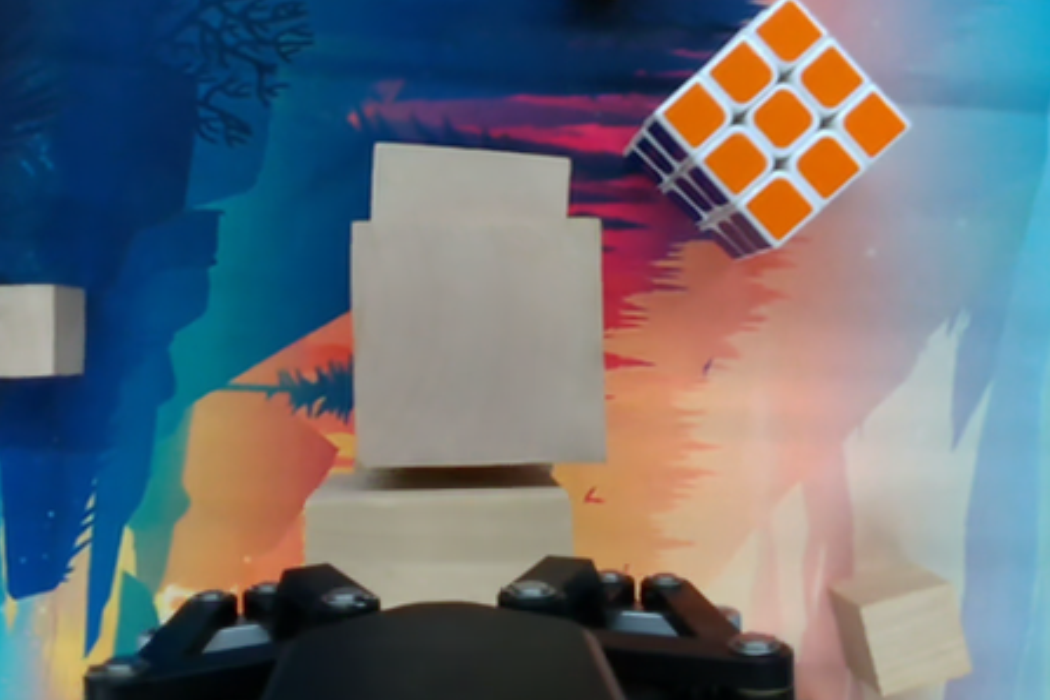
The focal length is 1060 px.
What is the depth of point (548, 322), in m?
0.250
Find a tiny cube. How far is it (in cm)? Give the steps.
Location: (893, 604)
Edges: (844, 643), (960, 614)
Size in pixels = √((960 − 844)² + (643 − 614)²) = 120 px
Physical size ≈ 3.7 cm
Distance from the camera = focal length × physical size ÷ size in pixels = 1060 × 3.7 ÷ 120 = 32.7 cm
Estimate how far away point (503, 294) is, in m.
0.250
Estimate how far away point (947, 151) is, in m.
0.373
